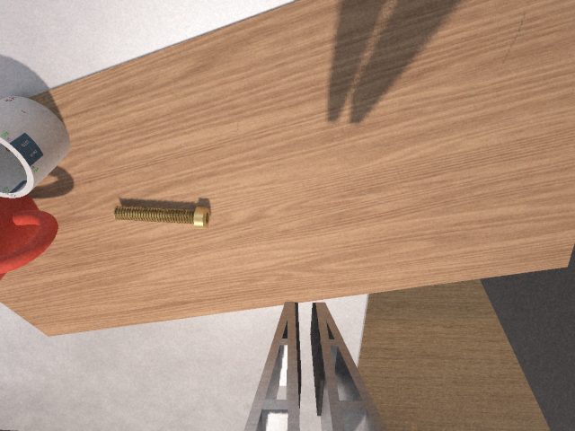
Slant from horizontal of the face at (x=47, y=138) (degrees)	88
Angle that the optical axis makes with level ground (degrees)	49
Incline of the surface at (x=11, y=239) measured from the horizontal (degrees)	87
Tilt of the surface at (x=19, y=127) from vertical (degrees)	1
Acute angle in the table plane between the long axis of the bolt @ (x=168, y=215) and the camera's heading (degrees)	87
